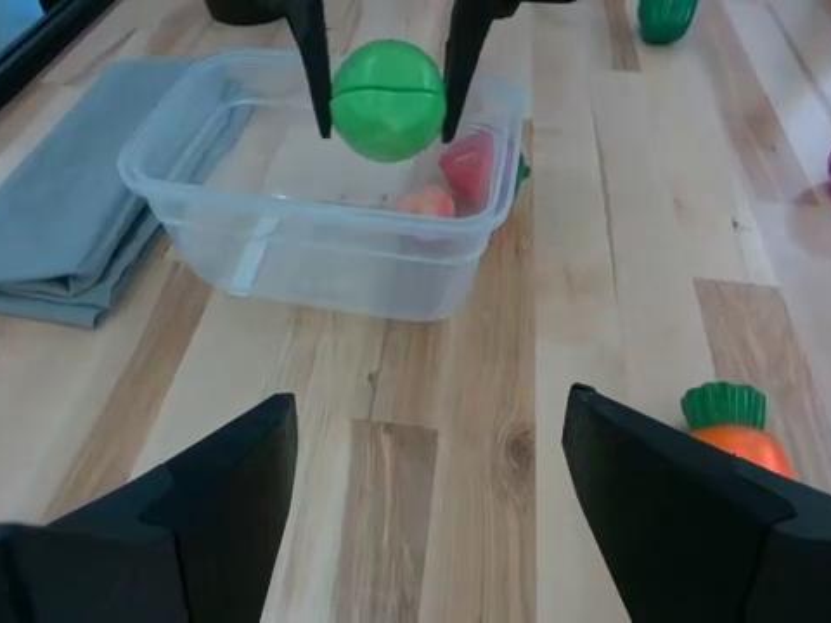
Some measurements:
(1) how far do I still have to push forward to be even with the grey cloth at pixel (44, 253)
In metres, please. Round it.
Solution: Around 0.20 metres.
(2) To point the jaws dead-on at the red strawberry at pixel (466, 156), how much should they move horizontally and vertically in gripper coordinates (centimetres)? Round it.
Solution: Right: 4 centimetres, then up: 3 centimetres.
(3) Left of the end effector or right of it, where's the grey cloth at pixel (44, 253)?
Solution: Left.
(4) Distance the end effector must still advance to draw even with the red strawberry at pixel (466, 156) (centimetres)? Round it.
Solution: Around 23 centimetres.
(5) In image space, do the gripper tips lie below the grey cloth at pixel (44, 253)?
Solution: Yes.
